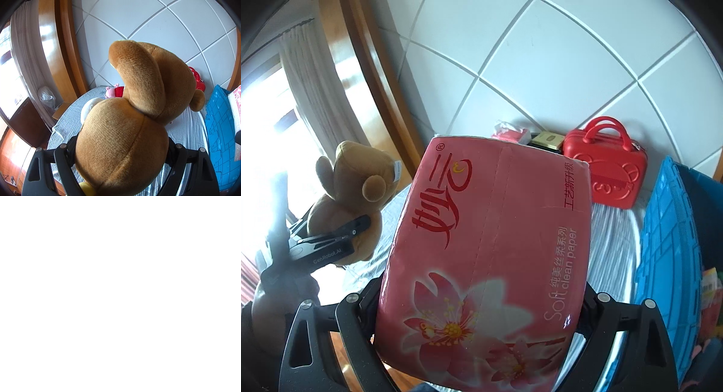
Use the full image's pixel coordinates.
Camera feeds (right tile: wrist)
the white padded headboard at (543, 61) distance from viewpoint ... 0.456 m
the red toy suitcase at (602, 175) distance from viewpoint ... 0.480 m
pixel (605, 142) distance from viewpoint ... 0.443 m
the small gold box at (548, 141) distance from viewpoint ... 0.592 m
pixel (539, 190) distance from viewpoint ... 0.084 m
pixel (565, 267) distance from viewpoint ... 0.072 m
